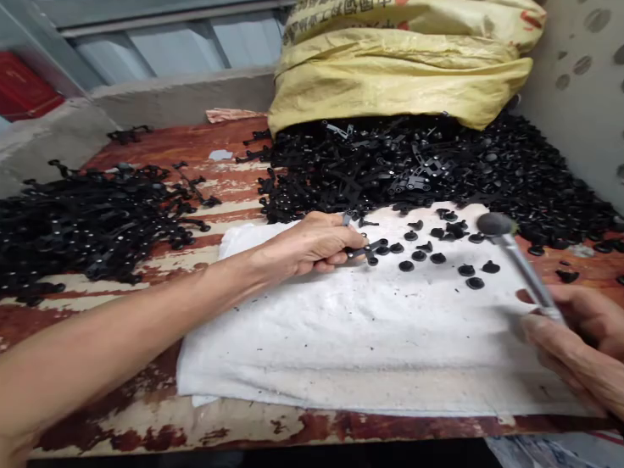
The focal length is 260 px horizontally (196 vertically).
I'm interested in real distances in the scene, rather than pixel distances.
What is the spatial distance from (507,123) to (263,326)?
0.549m

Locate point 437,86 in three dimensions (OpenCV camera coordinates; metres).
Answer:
(0.173, -0.270, 0.339)

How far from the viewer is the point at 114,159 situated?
0.651 meters

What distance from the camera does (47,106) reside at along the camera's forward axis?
25.30 inches

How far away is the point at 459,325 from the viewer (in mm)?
234

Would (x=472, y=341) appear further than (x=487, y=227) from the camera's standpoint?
Yes

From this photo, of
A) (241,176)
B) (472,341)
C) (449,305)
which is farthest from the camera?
(241,176)

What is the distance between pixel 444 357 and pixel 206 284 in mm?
211

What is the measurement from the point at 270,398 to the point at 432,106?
1.573ft

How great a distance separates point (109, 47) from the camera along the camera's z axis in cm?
67.6

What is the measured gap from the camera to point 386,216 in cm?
34.1

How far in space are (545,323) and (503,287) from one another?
0.083 meters

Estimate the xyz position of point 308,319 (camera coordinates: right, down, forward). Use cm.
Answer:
(-0.3, 11.2, 26.8)

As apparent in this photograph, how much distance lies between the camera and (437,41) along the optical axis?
0.334m

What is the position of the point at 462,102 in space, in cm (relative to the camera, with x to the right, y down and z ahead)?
(21.3, -24.6, 34.5)

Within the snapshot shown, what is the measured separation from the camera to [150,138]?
70.7 centimetres

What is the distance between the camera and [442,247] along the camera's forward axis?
29.5 cm

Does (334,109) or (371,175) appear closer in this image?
(371,175)

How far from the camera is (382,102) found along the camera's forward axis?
359mm

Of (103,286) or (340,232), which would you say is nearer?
(340,232)

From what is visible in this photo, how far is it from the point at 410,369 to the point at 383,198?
0.247 m

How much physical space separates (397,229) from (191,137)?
629mm

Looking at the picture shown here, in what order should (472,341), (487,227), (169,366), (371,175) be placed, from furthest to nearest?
(371,175)
(169,366)
(472,341)
(487,227)
